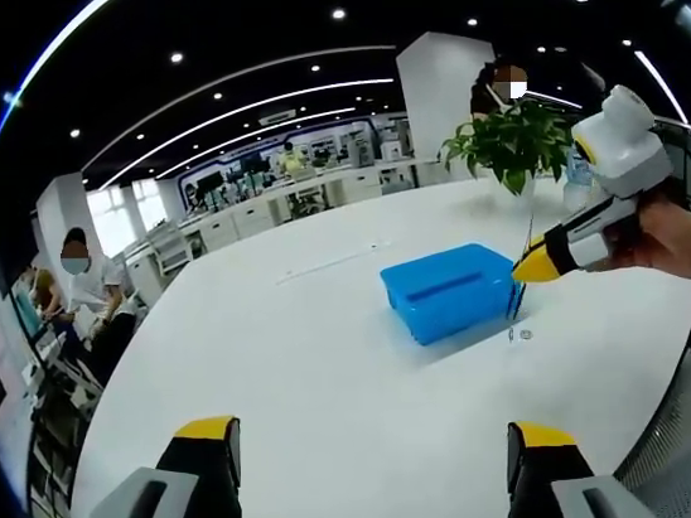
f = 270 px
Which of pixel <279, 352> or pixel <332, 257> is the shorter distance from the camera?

pixel <279, 352>

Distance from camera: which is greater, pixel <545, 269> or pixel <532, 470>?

pixel <545, 269>

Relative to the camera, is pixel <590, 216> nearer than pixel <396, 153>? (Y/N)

Y

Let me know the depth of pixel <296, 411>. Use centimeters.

about 24.4 centimetres

